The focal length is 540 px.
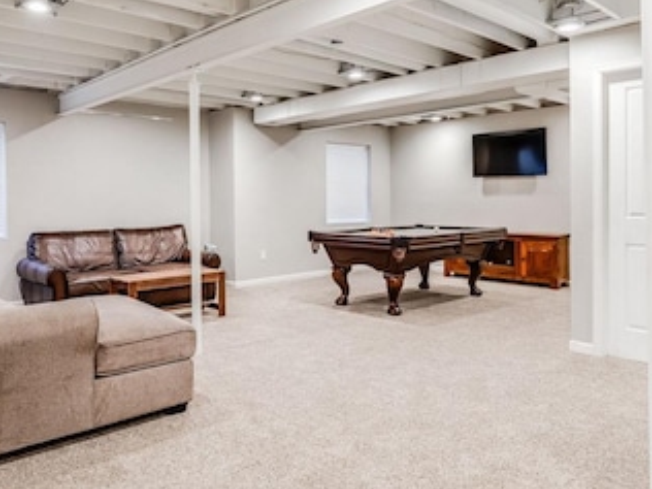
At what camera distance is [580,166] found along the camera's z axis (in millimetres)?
4433

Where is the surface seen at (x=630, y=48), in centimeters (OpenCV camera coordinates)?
(201, -138, 416)

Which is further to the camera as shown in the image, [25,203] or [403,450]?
[25,203]

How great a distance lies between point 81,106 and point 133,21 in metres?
2.01

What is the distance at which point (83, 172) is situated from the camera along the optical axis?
19.5 ft

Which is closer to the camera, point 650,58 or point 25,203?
point 650,58

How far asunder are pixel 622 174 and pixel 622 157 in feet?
0.38

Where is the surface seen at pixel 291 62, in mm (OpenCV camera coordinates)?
(-340, -1655, 4824)

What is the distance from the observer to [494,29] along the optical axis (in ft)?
14.2

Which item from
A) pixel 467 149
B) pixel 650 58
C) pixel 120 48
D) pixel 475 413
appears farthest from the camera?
pixel 467 149

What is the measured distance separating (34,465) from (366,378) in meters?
2.08

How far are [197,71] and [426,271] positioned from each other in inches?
153

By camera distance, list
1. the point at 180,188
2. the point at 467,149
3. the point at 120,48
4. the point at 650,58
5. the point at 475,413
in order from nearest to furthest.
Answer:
the point at 650,58
the point at 475,413
the point at 120,48
the point at 180,188
the point at 467,149

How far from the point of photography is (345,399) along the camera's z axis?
3.32 meters

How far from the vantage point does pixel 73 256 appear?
5.57m

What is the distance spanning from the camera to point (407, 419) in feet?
10.1

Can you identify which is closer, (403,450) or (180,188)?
(403,450)

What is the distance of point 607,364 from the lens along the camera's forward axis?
4316 millimetres

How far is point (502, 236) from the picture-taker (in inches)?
262

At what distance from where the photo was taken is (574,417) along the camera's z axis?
3.29 metres

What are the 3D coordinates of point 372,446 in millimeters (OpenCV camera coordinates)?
(172, 929, 2747)

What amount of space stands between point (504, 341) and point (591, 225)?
1094 millimetres

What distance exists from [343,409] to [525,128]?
20.1ft
